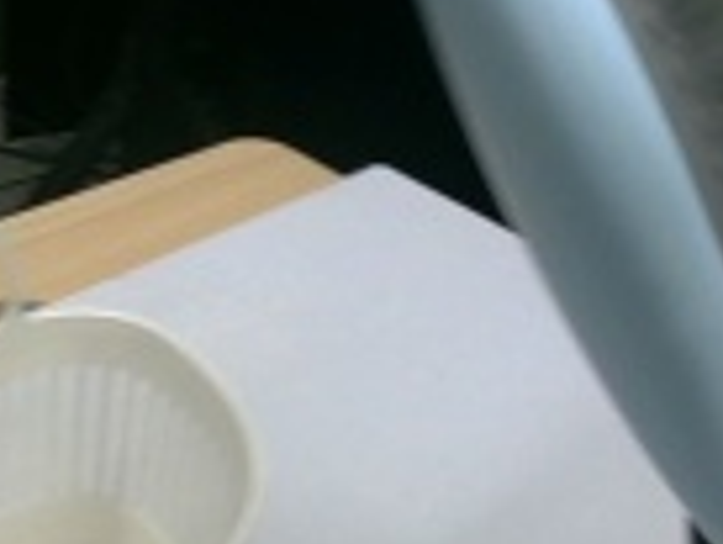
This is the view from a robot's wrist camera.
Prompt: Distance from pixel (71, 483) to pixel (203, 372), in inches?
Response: About 3.0 in.

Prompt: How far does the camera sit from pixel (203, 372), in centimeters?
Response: About 31.7 cm.

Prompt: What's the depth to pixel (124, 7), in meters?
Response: About 1.504 m.

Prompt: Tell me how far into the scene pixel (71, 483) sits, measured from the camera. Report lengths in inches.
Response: About 14.2 in.

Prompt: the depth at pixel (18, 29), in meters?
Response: About 1.528 m.

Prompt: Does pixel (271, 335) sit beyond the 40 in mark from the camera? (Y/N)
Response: N.

